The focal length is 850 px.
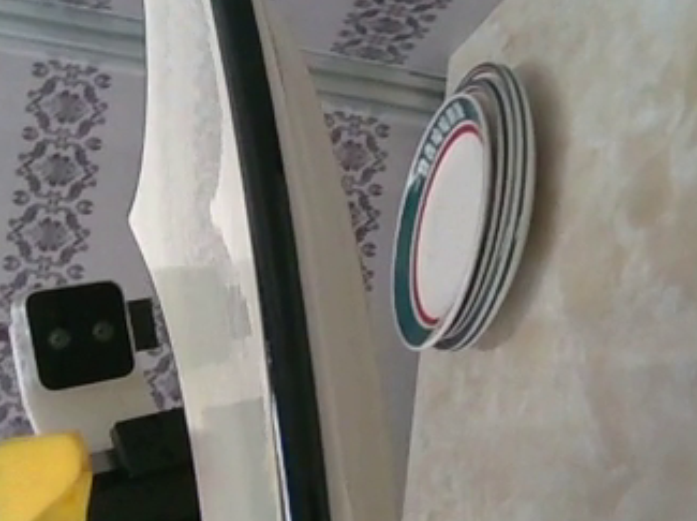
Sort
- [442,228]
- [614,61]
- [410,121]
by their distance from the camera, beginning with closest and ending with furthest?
[614,61] < [442,228] < [410,121]

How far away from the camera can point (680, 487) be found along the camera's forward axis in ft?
1.148

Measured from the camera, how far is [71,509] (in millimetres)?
241

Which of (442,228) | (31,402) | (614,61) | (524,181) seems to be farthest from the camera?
(442,228)

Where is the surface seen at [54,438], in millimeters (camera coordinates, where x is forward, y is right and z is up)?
(241, -86, -52)

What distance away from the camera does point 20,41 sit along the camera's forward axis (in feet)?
2.500

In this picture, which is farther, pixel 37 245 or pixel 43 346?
pixel 37 245

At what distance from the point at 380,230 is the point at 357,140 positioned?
9.0 cm

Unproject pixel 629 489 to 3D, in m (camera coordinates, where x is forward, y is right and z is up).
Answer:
(0.387, 0.131, -0.107)

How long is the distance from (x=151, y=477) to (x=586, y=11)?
0.372 metres

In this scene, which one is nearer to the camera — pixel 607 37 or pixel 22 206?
pixel 607 37

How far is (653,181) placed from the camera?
41.3 cm

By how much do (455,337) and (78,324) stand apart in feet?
0.941

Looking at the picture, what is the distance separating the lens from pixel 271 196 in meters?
0.071

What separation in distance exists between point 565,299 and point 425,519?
0.262 metres

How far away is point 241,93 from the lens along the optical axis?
0.242 feet

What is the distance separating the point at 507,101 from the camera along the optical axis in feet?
1.756

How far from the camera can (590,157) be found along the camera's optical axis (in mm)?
480

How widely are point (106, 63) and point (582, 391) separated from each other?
0.543m

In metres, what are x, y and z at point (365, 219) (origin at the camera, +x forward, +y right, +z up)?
(0.820, 0.016, 0.038)

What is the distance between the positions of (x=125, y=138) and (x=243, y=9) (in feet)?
2.410

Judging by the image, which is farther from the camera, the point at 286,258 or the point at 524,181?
the point at 524,181

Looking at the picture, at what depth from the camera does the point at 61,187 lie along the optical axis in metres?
0.761
